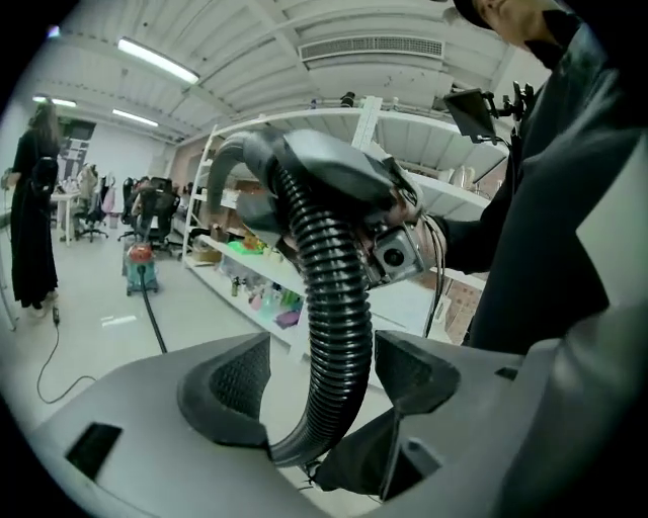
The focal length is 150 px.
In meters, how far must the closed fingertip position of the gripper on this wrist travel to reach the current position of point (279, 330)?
1.196

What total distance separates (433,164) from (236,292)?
2136 millimetres

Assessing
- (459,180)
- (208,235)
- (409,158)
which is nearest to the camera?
(459,180)

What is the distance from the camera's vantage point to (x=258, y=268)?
112.3 cm

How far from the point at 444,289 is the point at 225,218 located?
2.936 metres

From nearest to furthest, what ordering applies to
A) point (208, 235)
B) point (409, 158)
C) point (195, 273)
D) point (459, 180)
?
1. point (459, 180)
2. point (409, 158)
3. point (208, 235)
4. point (195, 273)

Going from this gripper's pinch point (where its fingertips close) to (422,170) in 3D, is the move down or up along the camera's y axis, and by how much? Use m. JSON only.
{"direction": "up", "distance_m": 0.835}

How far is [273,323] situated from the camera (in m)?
1.165

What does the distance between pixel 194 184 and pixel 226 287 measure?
4.624ft

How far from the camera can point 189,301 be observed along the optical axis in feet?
3.934

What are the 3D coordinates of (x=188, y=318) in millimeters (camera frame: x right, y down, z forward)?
(-1189, 530, 1016)

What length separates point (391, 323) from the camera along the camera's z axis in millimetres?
817

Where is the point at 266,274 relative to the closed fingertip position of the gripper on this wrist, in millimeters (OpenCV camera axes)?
(-444, 74, 981)

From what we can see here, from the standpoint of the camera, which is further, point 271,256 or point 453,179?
point 271,256

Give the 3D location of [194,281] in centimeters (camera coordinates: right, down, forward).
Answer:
(-162.5, 30.2, 155.3)

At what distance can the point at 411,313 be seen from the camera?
0.782 metres

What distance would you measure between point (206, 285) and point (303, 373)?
152.5cm

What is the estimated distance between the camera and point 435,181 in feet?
2.162

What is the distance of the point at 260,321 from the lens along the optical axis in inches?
45.62

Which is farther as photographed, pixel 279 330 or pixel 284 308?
pixel 284 308

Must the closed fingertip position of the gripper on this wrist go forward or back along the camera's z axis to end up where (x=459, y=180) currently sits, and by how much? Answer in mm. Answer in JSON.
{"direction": "forward", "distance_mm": 545}

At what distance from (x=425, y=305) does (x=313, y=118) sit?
60.86 inches

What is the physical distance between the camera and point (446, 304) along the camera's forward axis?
928 mm

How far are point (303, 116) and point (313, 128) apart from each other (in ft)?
0.663

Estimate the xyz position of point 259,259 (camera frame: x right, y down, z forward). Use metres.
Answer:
(-0.579, 0.016, 1.284)

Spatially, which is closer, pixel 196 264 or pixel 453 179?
pixel 453 179

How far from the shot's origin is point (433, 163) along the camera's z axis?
1.020 m
